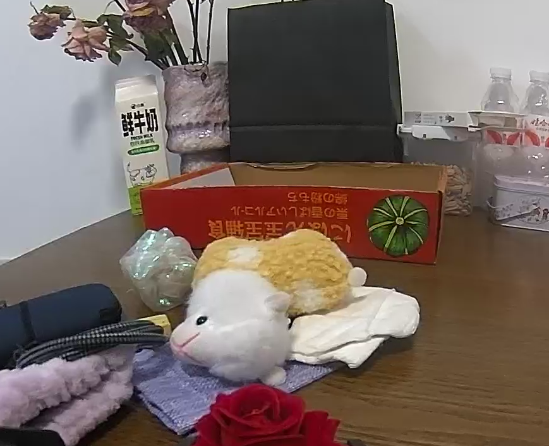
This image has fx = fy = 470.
**Question:** Which one is more in the foreground, the spot at pixel (274, 21) or the white folded cloth @ (360, 325)? Tell me briefly.
**Answer:** The white folded cloth @ (360, 325) sits closer.

**Question:** Checking: how far is the white folded cloth @ (360, 325) from the spot at pixel (57, 426) in centimeters? Tell me briefly.
**Answer:** Around 17.5 cm, point to point.

**Question:** depth of the spot at pixel (345, 246)
Give it in centimeters. Tell me briefly.
**Answer:** 45.4 cm.

**Question:** The spot at pixel (57, 426) and the spot at pixel (366, 129): which of them is farther from the lens? Tell me briefly.
**Answer:** The spot at pixel (366, 129) sits farther back.

**Question:** Please compute the straight-line distance between the spot at pixel (247, 332) and the spot at pixel (274, 21). Give it in centimeters. Tell me briefly.
**Answer:** Somewhere around 57.2 cm.

**Question:** Estimate how far from the lens the spot at pixel (154, 118) is. Give it in centimeters. Tell me briefly.
**Answer:** 74.1 cm or so.

**Question:** Tell me which of the spot at pixel (28, 412) and the spot at pixel (247, 332) sits nearer to the lens. Tell me briefly.
**Answer:** The spot at pixel (28, 412) is closer to the camera.

